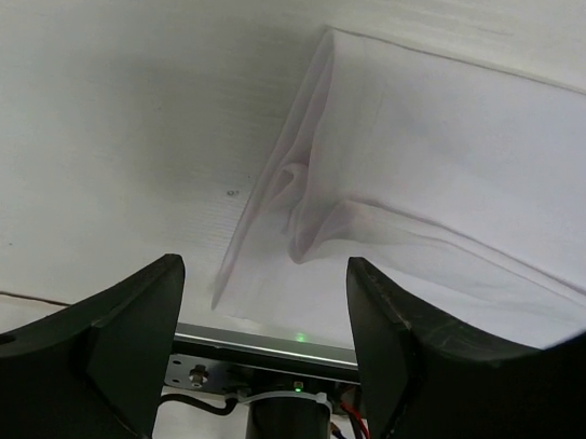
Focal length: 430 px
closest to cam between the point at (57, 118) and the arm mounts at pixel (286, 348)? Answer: the point at (57, 118)
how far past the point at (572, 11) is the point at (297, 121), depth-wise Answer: ~3.4 cm
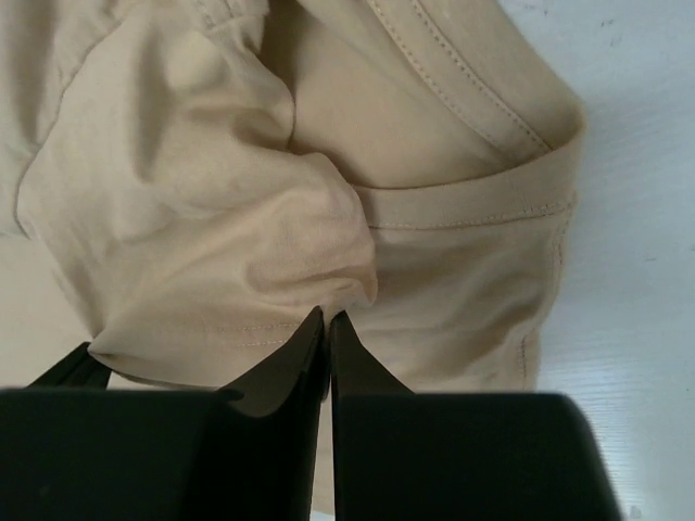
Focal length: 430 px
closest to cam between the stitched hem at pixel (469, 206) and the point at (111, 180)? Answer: the stitched hem at pixel (469, 206)
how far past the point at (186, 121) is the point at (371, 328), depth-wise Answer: ~4.2 cm
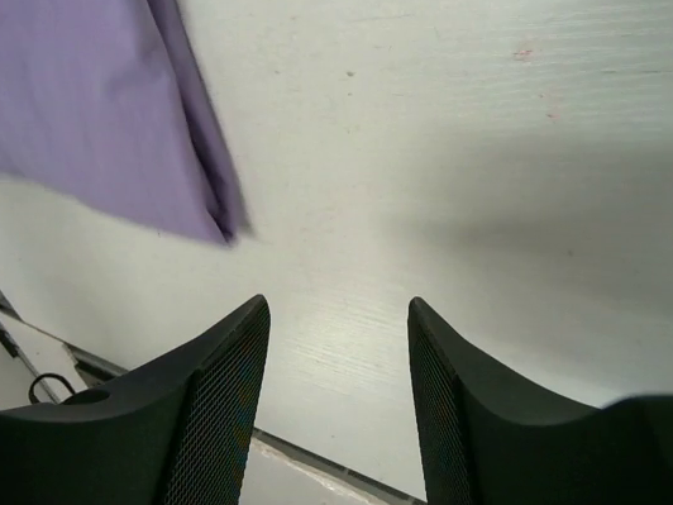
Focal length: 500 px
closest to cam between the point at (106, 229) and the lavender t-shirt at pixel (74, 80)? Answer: the lavender t-shirt at pixel (74, 80)
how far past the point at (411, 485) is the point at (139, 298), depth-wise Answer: ~7.8 cm
